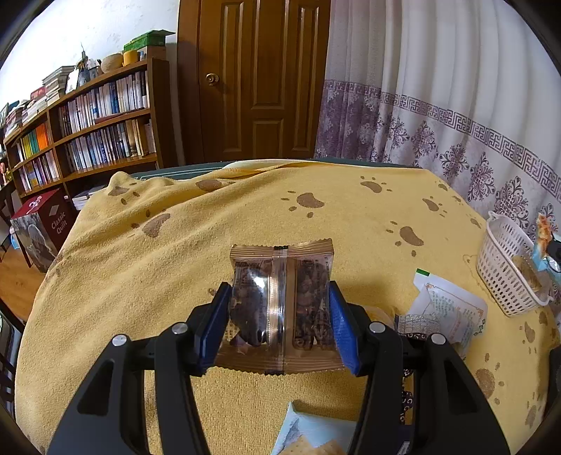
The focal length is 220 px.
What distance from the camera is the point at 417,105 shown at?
0.51 metres

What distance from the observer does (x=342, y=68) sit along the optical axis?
2.378 ft

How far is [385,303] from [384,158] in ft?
2.41

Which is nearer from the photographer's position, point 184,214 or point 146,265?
point 146,265

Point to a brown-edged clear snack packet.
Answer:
[281,265]

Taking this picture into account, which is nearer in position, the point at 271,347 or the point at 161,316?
the point at 271,347

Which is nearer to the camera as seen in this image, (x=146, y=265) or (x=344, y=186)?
(x=146, y=265)

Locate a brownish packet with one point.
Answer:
[526, 276]

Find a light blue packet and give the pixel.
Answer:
[309, 434]

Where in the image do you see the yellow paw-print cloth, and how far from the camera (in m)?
(245, 217), 0.282 m

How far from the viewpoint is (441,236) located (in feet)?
0.91

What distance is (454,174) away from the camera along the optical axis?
47.7cm

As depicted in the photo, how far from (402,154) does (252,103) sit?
85.2 cm

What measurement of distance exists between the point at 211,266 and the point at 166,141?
1.07m

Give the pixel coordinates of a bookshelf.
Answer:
(87,122)

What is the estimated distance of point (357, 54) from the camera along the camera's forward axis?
0.64 meters

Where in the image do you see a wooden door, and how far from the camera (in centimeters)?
(259, 80), 97.7 centimeters

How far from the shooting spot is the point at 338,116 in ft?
2.85

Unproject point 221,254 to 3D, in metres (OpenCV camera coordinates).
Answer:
(-0.062, 0.026, 0.231)

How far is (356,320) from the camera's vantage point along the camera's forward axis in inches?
3.28

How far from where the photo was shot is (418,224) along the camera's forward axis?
29.9 cm

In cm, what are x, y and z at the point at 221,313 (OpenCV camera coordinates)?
(-2.6, 3.8, 9.1)

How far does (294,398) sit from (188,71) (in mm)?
1352
